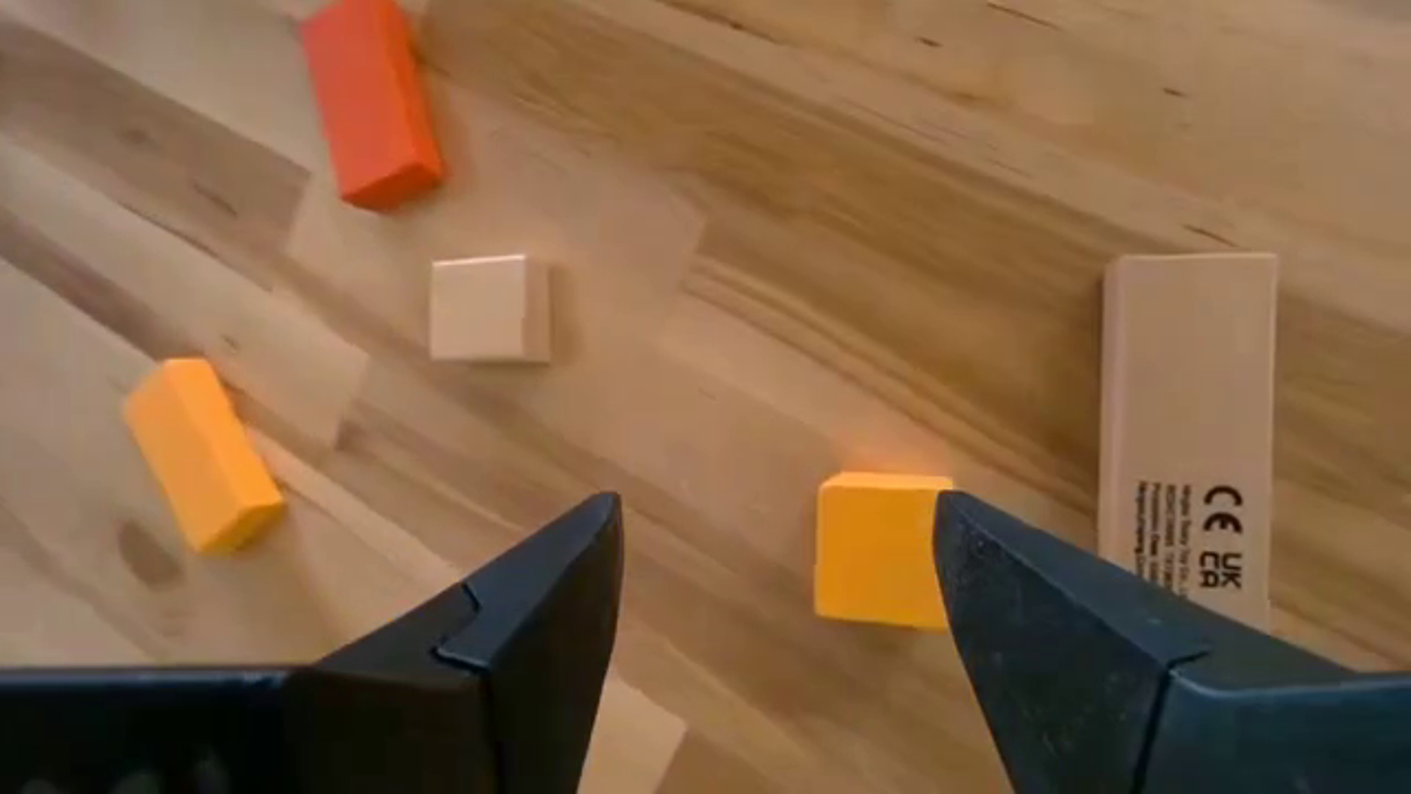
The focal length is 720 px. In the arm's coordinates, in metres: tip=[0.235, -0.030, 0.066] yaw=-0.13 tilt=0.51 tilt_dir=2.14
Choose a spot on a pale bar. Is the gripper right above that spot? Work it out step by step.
Pale bar: at (1189, 415)
Going straight down, the gripper lands at: (855, 484)
Gap right in the image ≈ 0.070 m
Gap up in the image ≈ 0.017 m
Image right, in the arm's axes = (cos(yaw), sin(yaw)) = (cos(-0.13), sin(-0.13)) = (0.992, -0.130)
Image up, in the arm's axes = (-sin(yaw), cos(yaw)) = (0.130, 0.992)
Move = gap right × image right + gap up × image up = 0.070 × (0.992, -0.130) + 0.017 × (0.130, 0.992) = (0.072, 0.008) m
Goal = tip + move = (0.235, -0.030) + (0.072, 0.008) = (0.307, -0.022) m
Length of the move = √(0.072² + 0.008²) = 0.072 m
Lined up (within 0.02 m)? 0.072 ≥ 0.02, so no
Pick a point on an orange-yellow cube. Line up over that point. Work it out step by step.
Orange-yellow cube: at (882, 550)
Going straight down, the gripper lands at: (855, 484)
Gap right in the image ≈ 0.006 m
Gap up in the image ≈ -0.015 m
Image right, in the arm's axes = (cos(yaw), sin(yaw)) = (cos(-0.13), sin(-0.13)) = (0.992, -0.130)
Image up, in the arm's axes = (-sin(yaw), cos(yaw)) = (0.130, 0.992)
Move = gap right × image right + gap up × image up = 0.006 × (0.992, -0.130) + (-0.015) × (0.130, 0.992) = (0.004, -0.016) m
Goal = tip + move = (0.235, -0.030) + (0.004, -0.016) = (0.239, -0.046) m
Length of the move = √(0.004² + (-0.016)²) = 0.016 m
Lined up already (within 0.02 m)? 0.016 < 0.02, so yes
